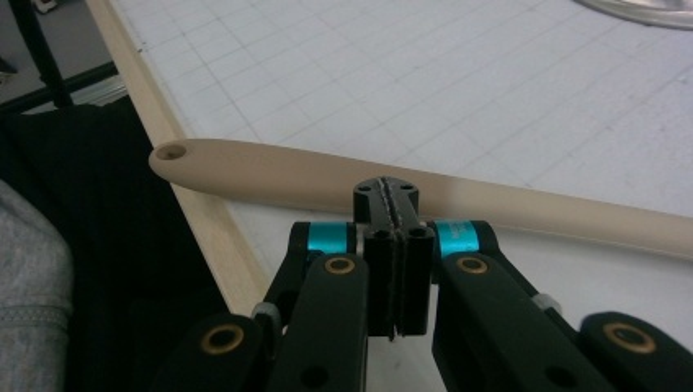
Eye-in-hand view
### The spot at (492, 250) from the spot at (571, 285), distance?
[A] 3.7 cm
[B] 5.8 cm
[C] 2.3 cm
B

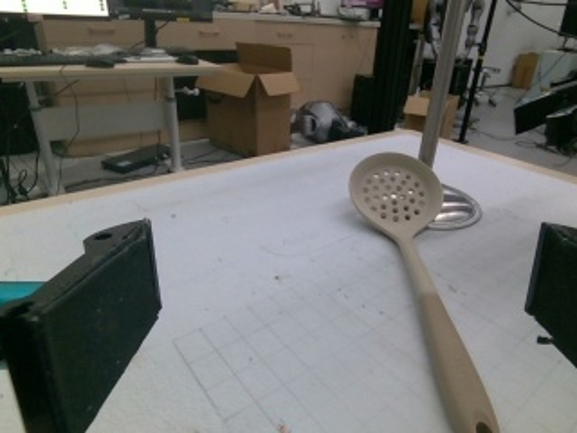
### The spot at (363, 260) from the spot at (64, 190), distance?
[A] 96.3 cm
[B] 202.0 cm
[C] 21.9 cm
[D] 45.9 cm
B

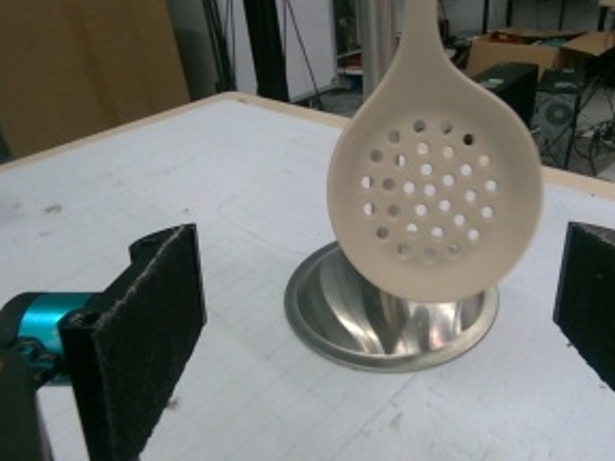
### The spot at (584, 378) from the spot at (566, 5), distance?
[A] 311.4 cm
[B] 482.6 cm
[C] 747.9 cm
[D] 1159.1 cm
A

